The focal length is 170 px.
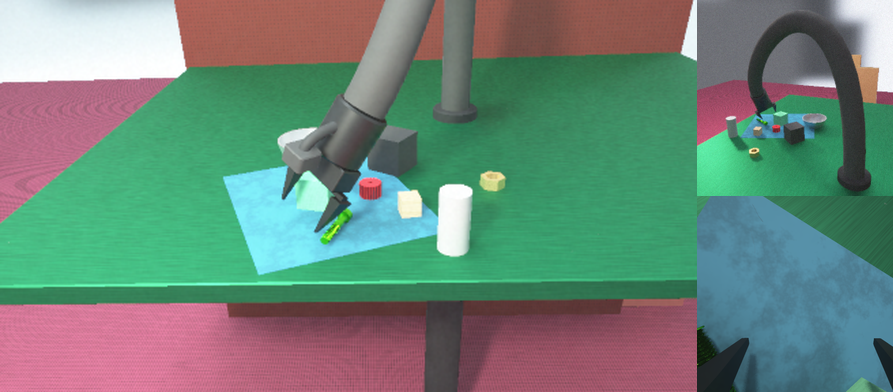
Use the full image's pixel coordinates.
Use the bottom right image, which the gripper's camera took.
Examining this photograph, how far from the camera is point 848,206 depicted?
13.4cm

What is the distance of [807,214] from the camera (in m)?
0.12

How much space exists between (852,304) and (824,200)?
0.267 feet

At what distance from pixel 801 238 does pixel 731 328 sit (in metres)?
0.07

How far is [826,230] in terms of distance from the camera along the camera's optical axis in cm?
12.6

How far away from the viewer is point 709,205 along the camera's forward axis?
4.12 inches

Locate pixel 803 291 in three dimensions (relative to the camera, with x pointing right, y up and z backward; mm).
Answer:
(6, 2, -117)

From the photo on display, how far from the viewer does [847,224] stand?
5.19 inches

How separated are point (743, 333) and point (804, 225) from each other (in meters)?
0.08

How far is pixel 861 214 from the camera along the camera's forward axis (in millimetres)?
137

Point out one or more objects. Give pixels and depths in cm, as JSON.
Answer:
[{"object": "bolt", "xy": [704, 354], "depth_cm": 8.6}]

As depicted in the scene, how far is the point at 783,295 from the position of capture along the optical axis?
0.369 ft

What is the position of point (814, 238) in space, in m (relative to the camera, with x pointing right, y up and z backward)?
(0.014, 0.040, -0.122)

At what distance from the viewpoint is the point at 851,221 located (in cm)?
13.3

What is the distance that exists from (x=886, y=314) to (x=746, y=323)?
109mm
